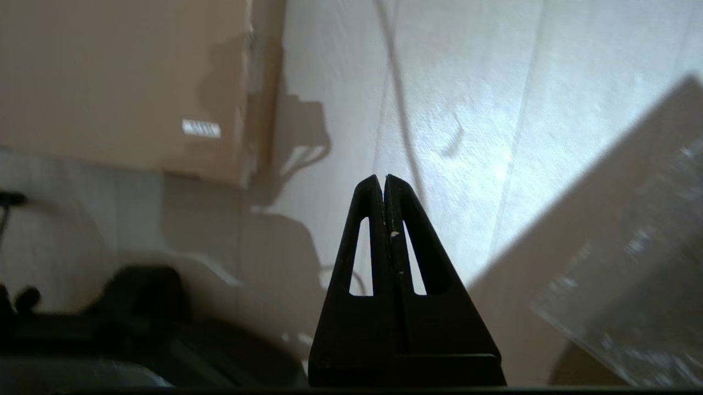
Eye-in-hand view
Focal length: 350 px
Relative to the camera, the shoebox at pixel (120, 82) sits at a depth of 0.386 m.
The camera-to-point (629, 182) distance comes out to 0.530 m.
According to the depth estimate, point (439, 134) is 0.527 m from the camera.
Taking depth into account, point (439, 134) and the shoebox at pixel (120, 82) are 0.410 m apart.
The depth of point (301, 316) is 0.594 m.
